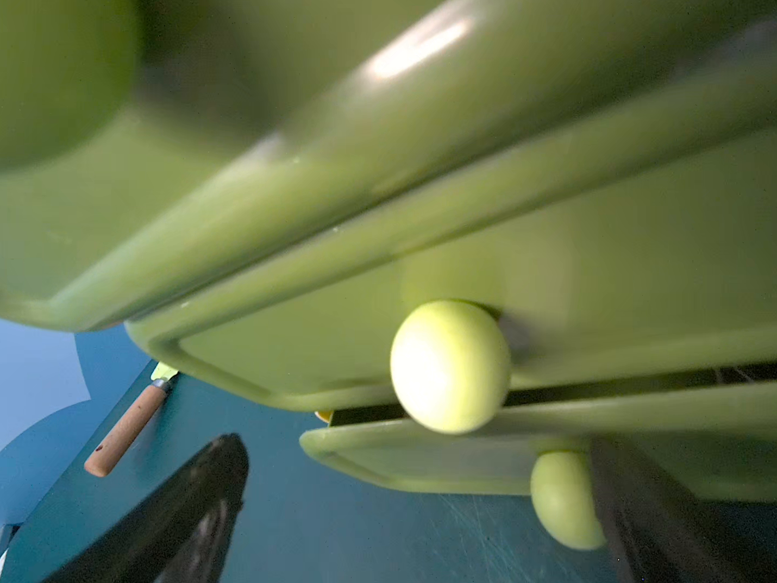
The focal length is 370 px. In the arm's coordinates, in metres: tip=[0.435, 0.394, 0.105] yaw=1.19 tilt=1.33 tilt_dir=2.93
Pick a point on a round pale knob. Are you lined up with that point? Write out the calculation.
Round pale knob: pixel (448, 360)
Where the gripper would land if lowered straight down: (531, 536)
Offset right in the image: about 0.033 m, after correcting for the viewing angle (in raw pixels, the point is left of the landing spot)
Offset up in the image: about -0.001 m
Image right, in the arm's axes = (cos(yaw), sin(yaw)) = (cos(1.19), sin(1.19)) = (0.372, 0.928)
Image up, in the arm's axes = (-sin(yaw), cos(yaw)) = (-0.928, 0.372)
Move = offset right * image right + offset up * image up = 0.033 * (0.372, 0.928) + (-0.001) * (-0.928, 0.372) = (0.013, 0.030) m
Target = tip + move = (0.435, 0.394) + (0.013, 0.030) = (0.448, 0.424) m
Length of the move = sqrt(0.013^2 + 0.030^2) = 0.033 m
Lined up (within 0.02 m)? 0.033 >= 0.02, so no
